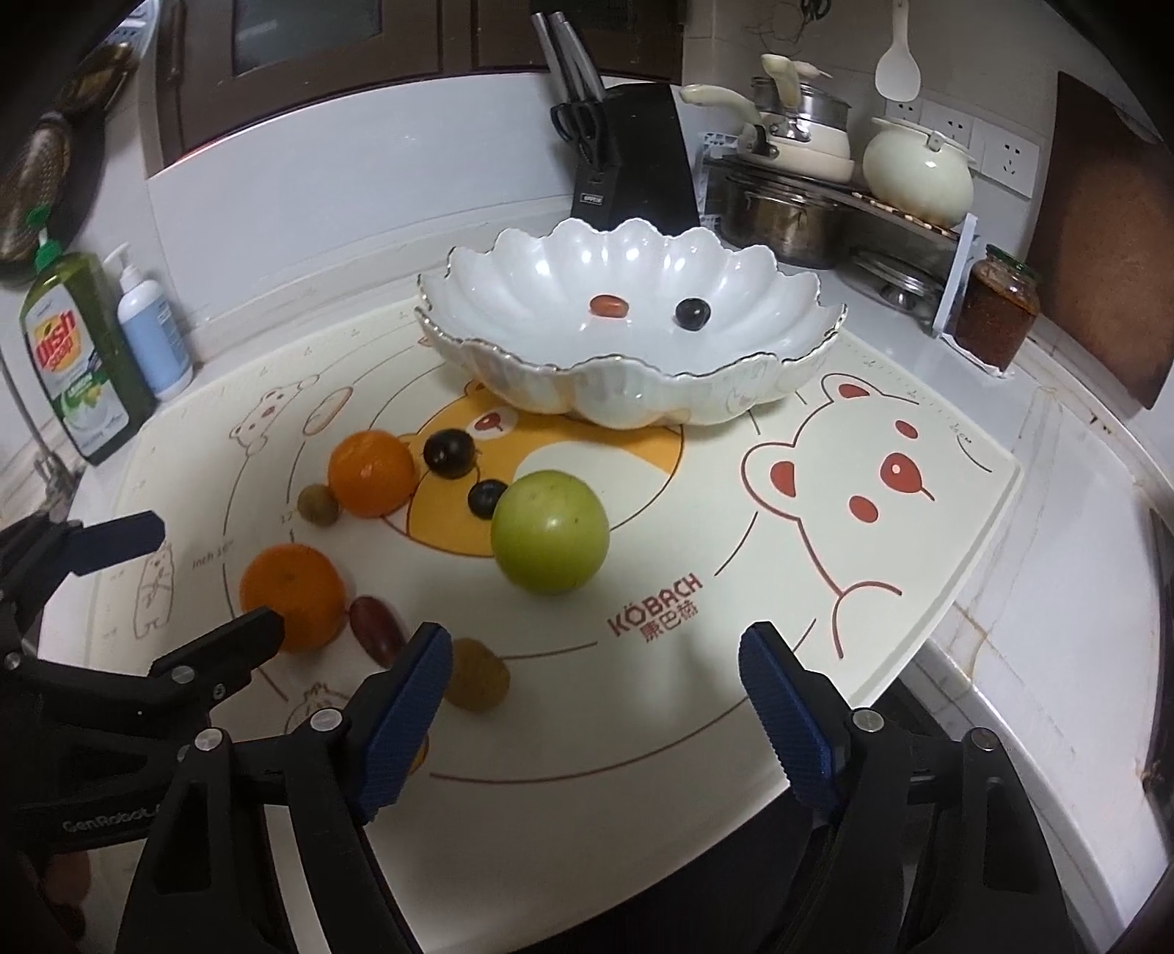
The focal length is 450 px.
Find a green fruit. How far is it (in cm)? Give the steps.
Location: (551, 532)
Edges: (550, 470), (550, 593)
Apparent span = 593 - 470 = 123 px
Actual span ≈ 4.7 cm
Depth = focal length · actual span / apparent span = 450 · 4.7 / 123 = 17.2 cm
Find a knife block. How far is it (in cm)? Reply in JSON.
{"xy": [638, 153], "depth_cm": 40.3}
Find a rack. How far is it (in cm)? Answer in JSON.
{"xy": [906, 218], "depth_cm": 35.2}
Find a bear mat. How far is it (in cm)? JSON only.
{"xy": [917, 586], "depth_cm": 18.7}
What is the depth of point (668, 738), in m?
0.15
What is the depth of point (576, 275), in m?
0.36
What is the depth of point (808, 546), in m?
0.20
